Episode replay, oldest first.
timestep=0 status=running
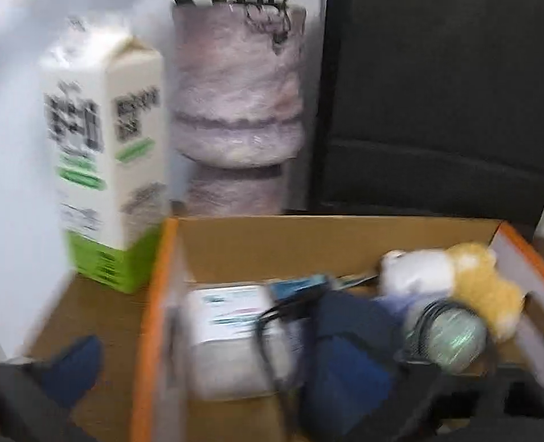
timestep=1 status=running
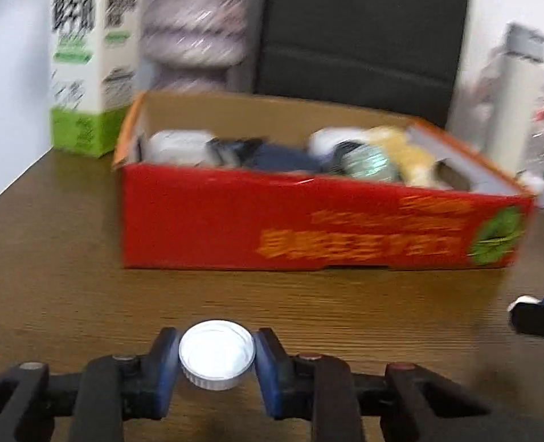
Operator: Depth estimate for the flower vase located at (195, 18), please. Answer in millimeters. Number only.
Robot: 442
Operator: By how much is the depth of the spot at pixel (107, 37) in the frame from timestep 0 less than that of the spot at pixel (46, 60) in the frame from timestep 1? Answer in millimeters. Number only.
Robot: 281
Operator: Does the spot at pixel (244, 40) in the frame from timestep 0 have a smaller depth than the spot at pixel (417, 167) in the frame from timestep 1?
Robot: Yes.
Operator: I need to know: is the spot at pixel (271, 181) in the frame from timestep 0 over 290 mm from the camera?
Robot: Yes.
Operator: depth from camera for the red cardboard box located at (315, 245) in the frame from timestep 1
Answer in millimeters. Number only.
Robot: 282
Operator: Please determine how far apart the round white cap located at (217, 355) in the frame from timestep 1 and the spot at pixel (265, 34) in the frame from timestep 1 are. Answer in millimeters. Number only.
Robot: 430
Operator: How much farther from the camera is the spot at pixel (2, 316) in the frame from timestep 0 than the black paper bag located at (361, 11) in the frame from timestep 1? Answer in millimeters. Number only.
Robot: 222
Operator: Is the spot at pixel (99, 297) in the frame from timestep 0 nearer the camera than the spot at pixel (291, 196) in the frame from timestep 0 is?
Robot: Yes.
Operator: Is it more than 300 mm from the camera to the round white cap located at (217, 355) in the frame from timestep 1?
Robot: No.
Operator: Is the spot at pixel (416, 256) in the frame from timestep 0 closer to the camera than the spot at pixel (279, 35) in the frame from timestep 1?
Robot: Yes.
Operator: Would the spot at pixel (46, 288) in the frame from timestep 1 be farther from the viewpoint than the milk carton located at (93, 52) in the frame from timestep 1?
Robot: No.
